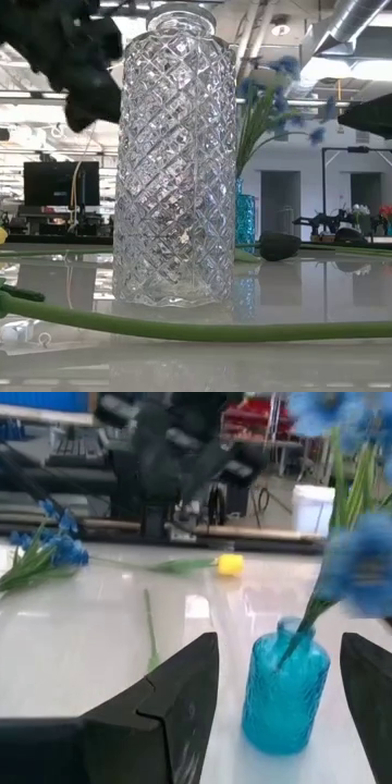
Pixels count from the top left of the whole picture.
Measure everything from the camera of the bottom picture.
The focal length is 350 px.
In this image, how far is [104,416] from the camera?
37.8 cm

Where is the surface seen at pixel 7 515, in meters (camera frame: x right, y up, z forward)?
(-0.377, 0.146, 0.775)

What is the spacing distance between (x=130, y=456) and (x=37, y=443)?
49.8cm

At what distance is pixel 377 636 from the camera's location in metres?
0.454

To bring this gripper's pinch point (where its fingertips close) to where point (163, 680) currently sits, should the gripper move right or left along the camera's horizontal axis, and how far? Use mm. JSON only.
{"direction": "left", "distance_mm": 33}

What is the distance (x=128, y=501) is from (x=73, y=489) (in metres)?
0.148

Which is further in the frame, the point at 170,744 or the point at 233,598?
the point at 233,598

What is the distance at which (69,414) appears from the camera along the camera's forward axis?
2.234 m

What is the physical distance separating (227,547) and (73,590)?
0.315 m

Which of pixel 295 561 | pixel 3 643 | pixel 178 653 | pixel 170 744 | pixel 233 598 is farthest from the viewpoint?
pixel 295 561

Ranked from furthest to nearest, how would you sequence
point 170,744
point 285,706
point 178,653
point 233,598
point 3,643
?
point 233,598
point 3,643
point 285,706
point 178,653
point 170,744

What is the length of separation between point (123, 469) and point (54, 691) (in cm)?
80.6

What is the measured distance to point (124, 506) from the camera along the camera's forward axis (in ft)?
3.528

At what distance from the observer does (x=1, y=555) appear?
62.7 centimetres

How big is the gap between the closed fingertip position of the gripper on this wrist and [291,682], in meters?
0.165

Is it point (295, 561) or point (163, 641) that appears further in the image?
point (295, 561)

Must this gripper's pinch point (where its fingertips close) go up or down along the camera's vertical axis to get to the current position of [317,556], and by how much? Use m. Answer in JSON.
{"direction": "up", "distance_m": 0.086}

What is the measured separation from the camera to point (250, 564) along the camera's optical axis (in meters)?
0.658

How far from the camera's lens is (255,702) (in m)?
0.280

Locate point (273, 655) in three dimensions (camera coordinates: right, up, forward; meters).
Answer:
(0.060, -0.052, 0.264)

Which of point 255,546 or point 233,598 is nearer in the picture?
point 233,598

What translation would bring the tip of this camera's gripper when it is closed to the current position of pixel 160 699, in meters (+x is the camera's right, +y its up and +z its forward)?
(-0.033, -0.001, -0.040)

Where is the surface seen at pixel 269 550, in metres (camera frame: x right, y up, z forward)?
(0.156, 0.079, 0.728)

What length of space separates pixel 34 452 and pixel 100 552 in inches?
26.05

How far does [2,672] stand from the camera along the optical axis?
1.217 feet

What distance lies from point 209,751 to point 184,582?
32.5 cm

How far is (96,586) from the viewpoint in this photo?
0.546 m
